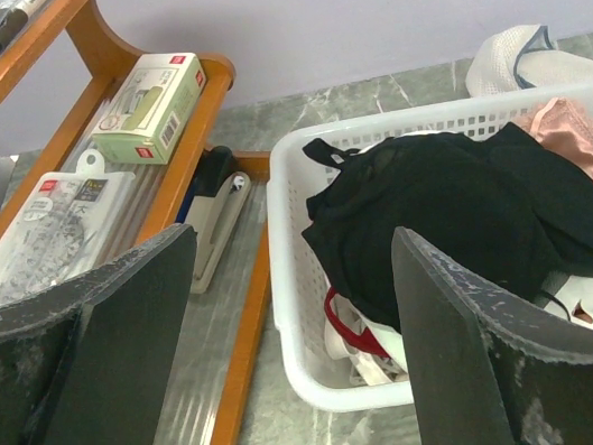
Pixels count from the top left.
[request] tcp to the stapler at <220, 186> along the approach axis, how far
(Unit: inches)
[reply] 9.2
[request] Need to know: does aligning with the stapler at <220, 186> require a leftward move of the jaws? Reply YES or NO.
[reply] YES
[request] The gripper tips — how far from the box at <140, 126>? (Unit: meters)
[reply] 0.274
